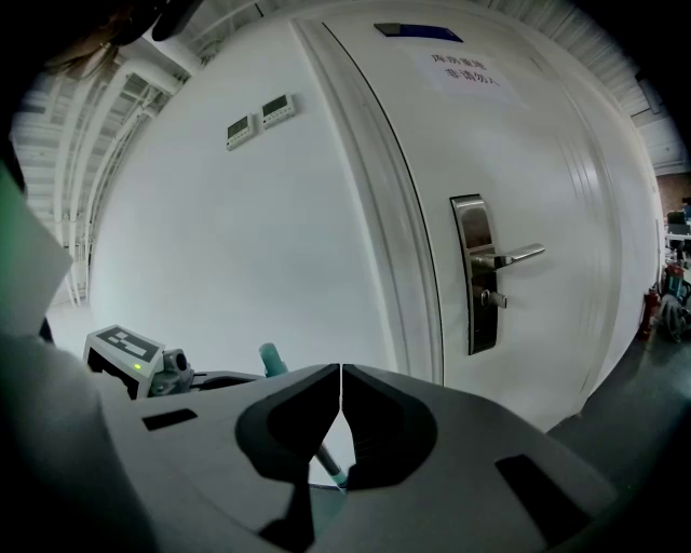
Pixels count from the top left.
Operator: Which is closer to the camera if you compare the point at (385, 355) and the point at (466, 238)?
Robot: the point at (466, 238)
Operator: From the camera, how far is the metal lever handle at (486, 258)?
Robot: around 0.254 metres
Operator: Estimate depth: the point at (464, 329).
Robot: around 0.289 metres
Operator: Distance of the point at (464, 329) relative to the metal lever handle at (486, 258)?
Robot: around 0.151 metres
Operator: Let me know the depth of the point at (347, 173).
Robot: around 0.275 metres
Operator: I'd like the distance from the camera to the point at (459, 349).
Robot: around 0.295 metres
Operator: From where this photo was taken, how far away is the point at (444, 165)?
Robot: around 0.249 metres
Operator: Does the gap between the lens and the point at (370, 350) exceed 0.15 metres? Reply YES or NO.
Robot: YES
